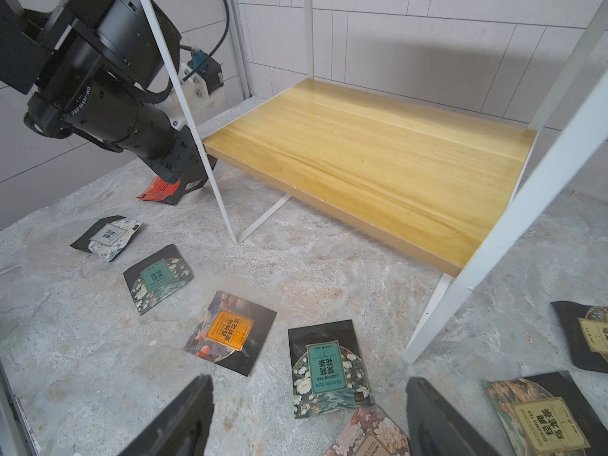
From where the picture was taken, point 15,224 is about 0.504 m away.
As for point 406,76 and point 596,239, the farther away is point 406,76.
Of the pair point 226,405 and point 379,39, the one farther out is point 379,39.
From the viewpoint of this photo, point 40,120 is 0.235 m away.
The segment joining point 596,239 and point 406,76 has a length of 0.403 m.
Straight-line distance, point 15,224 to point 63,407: 0.415 m.
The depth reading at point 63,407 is 0.278 m.
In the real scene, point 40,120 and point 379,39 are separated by 0.547 m, point to point.
